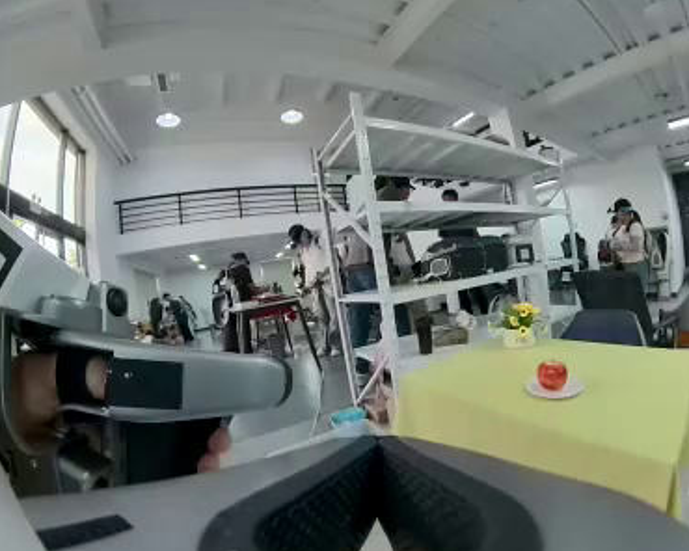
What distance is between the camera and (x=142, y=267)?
6.703m

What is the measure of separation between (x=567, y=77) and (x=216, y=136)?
22.911 feet

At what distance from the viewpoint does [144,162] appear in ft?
19.869

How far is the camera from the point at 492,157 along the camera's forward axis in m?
1.813

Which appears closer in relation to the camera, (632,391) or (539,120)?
(632,391)

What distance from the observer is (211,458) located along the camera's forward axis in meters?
0.130

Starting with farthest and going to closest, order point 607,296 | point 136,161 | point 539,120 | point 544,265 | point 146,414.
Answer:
1. point 136,161
2. point 539,120
3. point 544,265
4. point 607,296
5. point 146,414

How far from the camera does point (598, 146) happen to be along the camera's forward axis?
3493mm

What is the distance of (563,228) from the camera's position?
4.775 m

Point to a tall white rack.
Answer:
(356, 242)

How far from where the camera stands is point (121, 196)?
590.1 centimetres

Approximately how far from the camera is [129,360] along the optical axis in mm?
96

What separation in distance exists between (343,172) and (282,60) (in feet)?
3.079

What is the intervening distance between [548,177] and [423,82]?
14.093 ft

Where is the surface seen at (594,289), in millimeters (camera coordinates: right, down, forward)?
(1432, 52, 1257)

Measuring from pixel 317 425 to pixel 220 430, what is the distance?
173.5 centimetres

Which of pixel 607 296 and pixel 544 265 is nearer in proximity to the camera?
pixel 607 296

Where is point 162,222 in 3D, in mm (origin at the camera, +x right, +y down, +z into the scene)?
(-4333, -1313, 6224)
